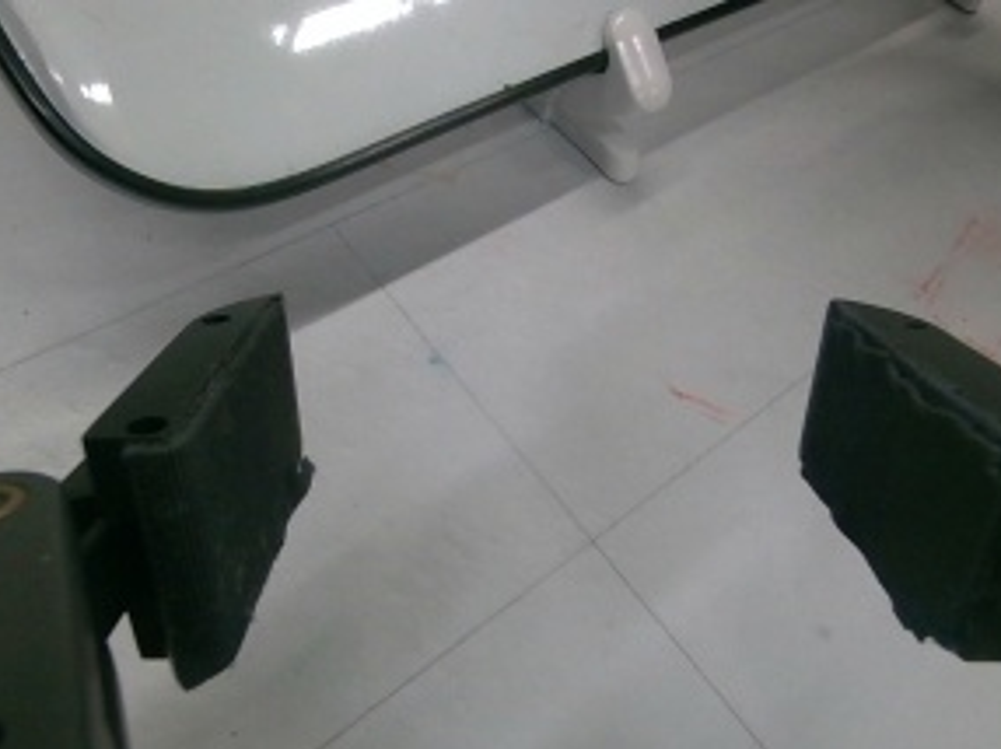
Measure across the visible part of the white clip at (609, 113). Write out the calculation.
Real span ≈ 3.3 cm
Edges: (581, 152), (660, 46)
Span in the image = √((660 − 581)² + (152 − 46)²) = 132 px
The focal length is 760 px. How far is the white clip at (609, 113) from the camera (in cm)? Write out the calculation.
Distance = focal length × real span ÷ span in the image = 760 × 3.3 ÷ 132 = 19.0 cm
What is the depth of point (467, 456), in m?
0.152
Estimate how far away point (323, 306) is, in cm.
16.4
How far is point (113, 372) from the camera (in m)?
0.148
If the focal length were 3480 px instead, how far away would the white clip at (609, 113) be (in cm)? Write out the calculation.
Distance = focal length × real span ÷ span in the image = 3480 × 3.3 ÷ 132 = 87.0 cm
